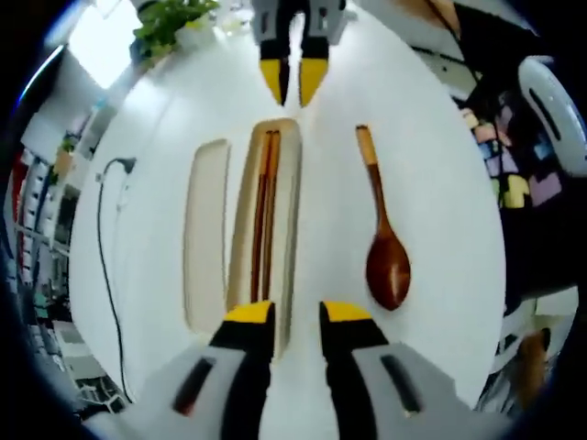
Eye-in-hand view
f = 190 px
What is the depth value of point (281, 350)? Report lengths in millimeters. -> About 143 millimeters.
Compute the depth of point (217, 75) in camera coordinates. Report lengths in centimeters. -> About 30.4 centimeters.
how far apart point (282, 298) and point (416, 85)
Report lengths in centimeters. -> About 34.0 centimeters.
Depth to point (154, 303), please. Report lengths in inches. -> About 7.1 inches.
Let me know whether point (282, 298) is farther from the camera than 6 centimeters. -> Yes.
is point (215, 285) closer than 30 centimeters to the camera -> Yes.
